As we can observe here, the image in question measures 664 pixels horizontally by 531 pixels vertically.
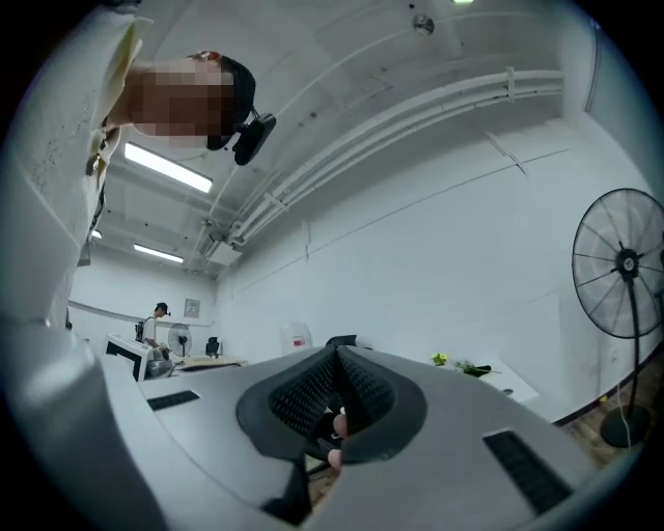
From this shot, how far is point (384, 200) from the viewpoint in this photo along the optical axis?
1785 mm

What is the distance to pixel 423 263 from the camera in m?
1.329

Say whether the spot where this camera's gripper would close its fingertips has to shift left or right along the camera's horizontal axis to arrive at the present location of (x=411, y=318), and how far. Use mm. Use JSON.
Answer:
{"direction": "right", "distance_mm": 703}

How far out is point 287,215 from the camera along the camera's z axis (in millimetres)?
3116

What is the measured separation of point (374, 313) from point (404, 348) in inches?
17.05

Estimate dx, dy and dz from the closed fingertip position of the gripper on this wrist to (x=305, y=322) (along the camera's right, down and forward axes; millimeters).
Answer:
(-349, 653, 1907)

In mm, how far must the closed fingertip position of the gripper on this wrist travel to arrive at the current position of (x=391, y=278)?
1500

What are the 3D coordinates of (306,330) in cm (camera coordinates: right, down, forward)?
(-33.4, 79.8, 195.0)

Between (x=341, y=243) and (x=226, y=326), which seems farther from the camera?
(x=226, y=326)

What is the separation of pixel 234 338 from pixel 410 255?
4.004 m

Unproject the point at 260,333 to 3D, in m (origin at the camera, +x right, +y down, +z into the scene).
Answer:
(-1.296, 1.174, 2.601)

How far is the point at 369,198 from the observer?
1934mm

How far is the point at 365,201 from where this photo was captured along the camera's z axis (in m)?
1.961

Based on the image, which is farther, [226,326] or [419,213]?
[226,326]

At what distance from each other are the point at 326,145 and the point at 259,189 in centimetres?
148.1

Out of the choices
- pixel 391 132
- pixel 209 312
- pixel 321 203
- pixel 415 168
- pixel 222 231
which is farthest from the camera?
pixel 209 312

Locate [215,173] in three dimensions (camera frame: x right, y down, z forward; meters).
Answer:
(-2.044, -1.665, 2.126)

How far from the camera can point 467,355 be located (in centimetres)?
90.9

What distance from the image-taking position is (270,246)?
318.6 centimetres

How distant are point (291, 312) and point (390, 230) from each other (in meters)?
1.745

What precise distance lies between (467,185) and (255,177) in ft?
11.049

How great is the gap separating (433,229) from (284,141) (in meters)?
2.671

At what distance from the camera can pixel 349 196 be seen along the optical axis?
2.174 meters

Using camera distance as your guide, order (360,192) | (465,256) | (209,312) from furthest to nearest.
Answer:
(209,312) → (360,192) → (465,256)

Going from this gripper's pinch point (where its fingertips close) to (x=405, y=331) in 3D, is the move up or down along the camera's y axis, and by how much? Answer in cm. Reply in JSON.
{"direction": "down", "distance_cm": 50.1}

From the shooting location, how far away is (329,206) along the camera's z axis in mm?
2374
